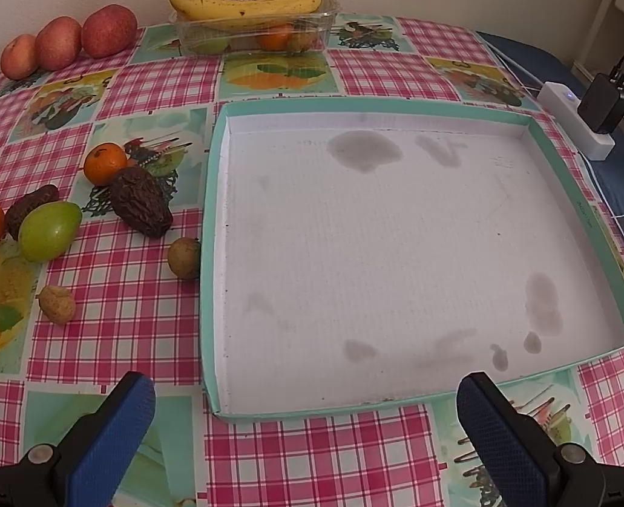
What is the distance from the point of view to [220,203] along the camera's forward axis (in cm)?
24.4

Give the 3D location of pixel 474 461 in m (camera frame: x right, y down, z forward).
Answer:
(0.091, 0.114, 0.168)

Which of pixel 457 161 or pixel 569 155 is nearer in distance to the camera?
pixel 457 161

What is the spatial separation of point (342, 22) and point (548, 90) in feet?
0.948

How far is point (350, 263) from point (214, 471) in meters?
0.146

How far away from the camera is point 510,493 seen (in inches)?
2.54

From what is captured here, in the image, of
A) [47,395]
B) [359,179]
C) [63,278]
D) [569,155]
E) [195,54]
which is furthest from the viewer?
[195,54]

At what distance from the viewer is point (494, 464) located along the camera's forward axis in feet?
0.244

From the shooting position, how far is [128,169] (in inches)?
8.99

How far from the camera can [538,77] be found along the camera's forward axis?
42.8cm

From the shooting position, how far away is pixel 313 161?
0.278 meters

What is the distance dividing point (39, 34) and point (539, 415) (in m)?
0.667

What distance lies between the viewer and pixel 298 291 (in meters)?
0.219

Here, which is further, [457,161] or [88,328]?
[457,161]

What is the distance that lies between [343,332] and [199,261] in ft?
0.303

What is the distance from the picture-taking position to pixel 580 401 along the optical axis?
7.35 inches

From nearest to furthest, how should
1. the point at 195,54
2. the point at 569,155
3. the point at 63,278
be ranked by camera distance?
1. the point at 63,278
2. the point at 569,155
3. the point at 195,54

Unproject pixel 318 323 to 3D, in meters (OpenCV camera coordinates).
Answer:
(0.004, 0.040, 0.209)

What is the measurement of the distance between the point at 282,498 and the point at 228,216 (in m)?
0.177

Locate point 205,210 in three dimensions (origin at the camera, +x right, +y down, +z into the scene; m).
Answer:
(-0.063, -0.026, 0.213)

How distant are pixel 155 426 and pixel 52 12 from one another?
59.1cm

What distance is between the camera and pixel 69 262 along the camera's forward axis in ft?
0.732

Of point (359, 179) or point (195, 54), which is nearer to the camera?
point (359, 179)
